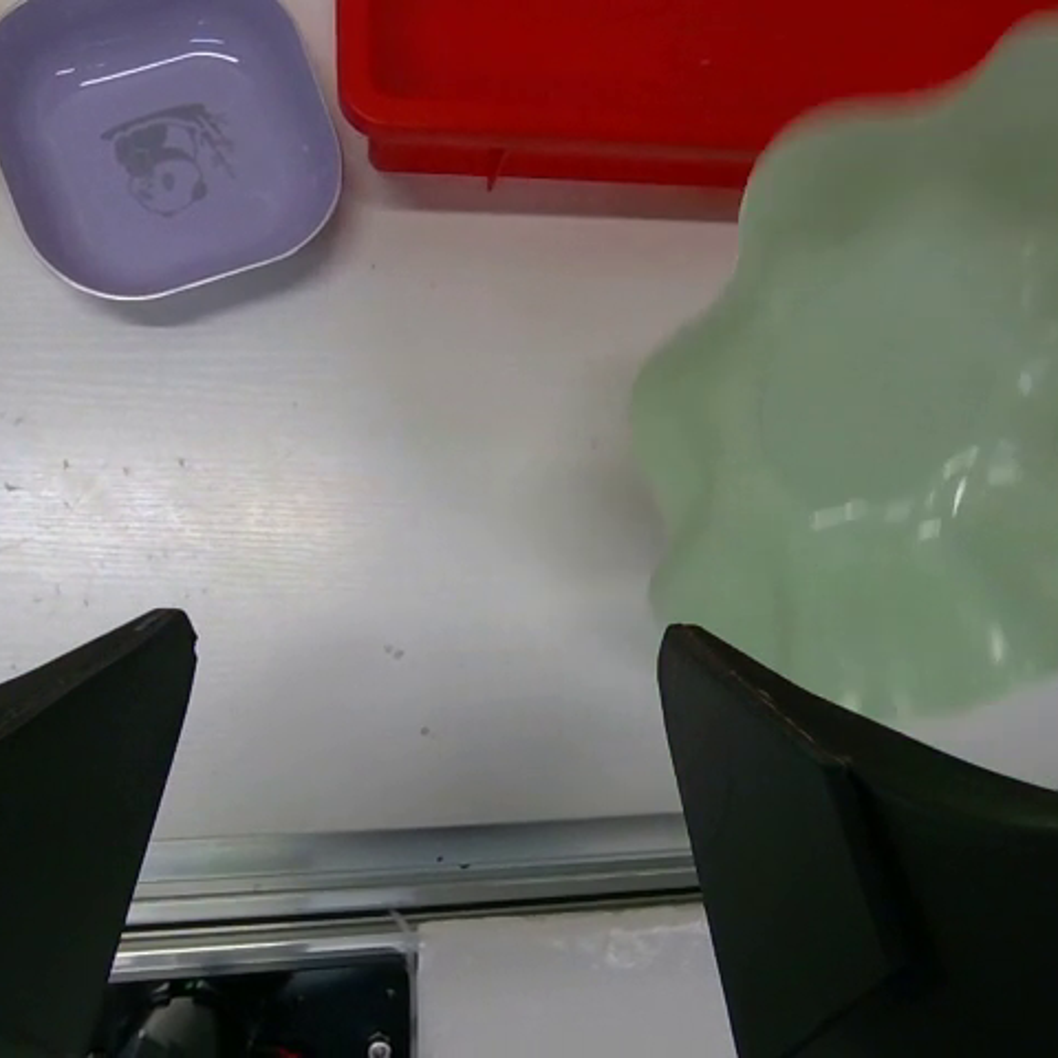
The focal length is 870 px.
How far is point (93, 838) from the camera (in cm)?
11.2
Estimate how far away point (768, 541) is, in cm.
30.8
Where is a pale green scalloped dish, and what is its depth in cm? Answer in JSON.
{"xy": [900, 439], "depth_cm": 30.2}
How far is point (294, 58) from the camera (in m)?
0.406
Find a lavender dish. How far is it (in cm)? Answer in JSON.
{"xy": [159, 131], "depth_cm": 40.7}
